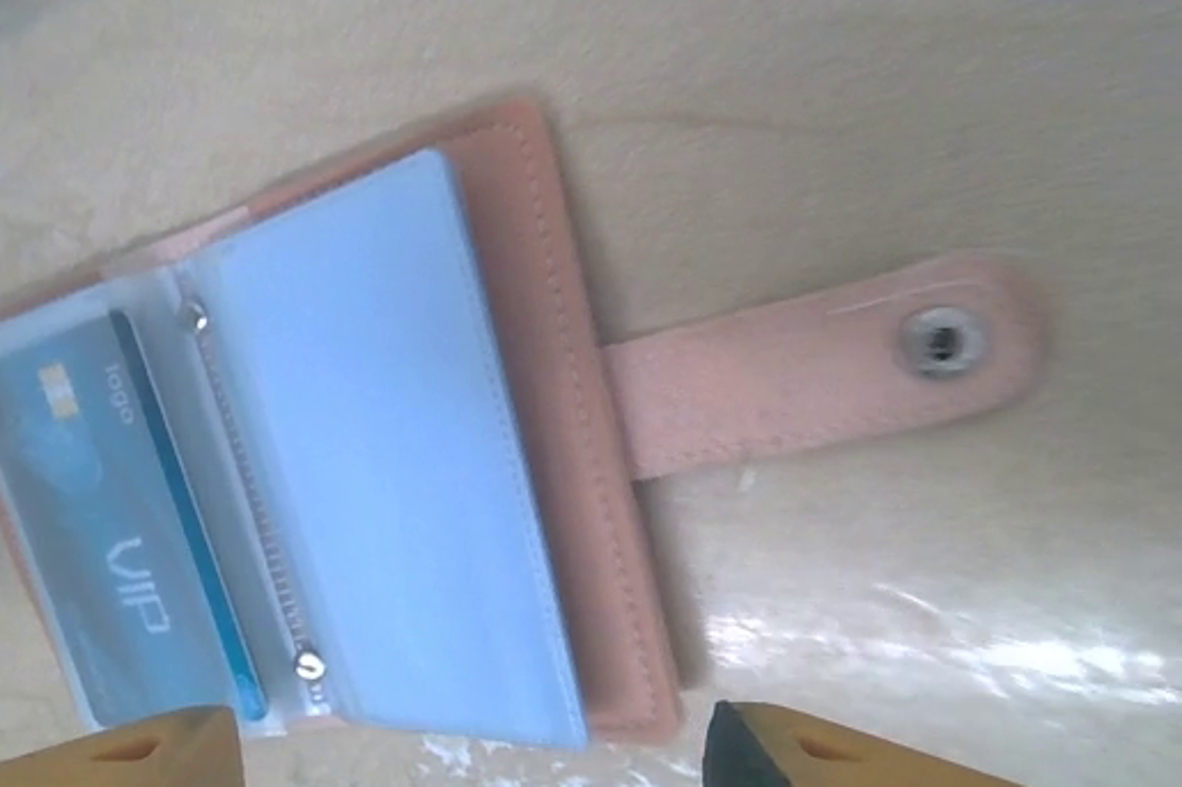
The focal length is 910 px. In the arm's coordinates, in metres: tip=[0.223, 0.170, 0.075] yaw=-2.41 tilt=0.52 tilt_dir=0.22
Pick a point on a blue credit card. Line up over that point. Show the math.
Blue credit card: pixel (81, 443)
Where the gripper would land: (640, 567)
Offset right in the picture ≈ -0.118 m
Offset up in the picture ≈ 0.008 m
Picture right, in the arm's axes = (cos(yaw), sin(yaw)) = (cos(-2.41), sin(-2.41)) = (-0.744, -0.668)
Picture up, in the arm's axes = (-sin(yaw), cos(yaw)) = (0.668, -0.744)
Move = offset right · picture right + offset up · picture up = -0.118 · (-0.744, -0.668) + 0.008 · (0.668, -0.744) = (0.093, 0.073) m
Target = tip + move = (0.223, 0.170) + (0.093, 0.073) = (0.316, 0.243) m
Distance to move = √(0.093² + 0.073²) = 0.118 m
Lined up before moving (within 0.02 m)? 0.118 ≥ 0.02, so no
